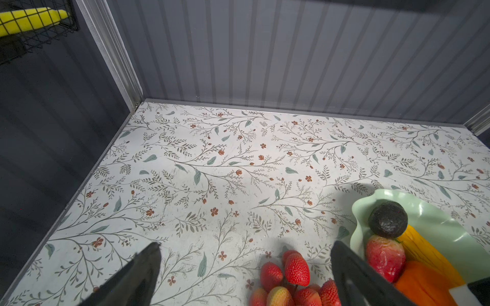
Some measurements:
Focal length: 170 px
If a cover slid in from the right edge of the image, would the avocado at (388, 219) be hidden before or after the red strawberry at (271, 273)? Before
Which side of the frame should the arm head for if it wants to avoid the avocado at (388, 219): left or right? Left
